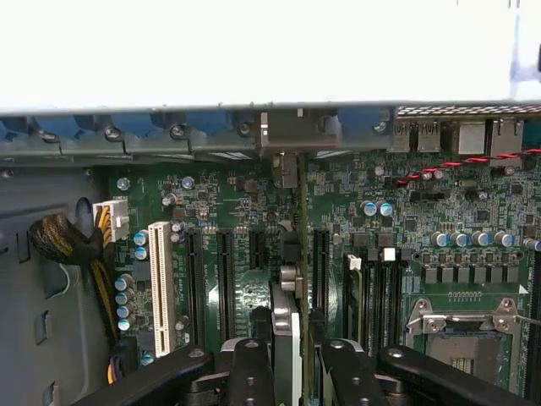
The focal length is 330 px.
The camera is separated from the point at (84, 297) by 19.6 cm.
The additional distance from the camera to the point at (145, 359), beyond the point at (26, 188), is 6.6 cm.
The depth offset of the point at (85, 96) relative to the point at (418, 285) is -15.7 cm.
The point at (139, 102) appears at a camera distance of 6.0 cm.
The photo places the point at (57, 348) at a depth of 17.4 cm.
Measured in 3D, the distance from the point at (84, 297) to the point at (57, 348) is 3.1 cm.
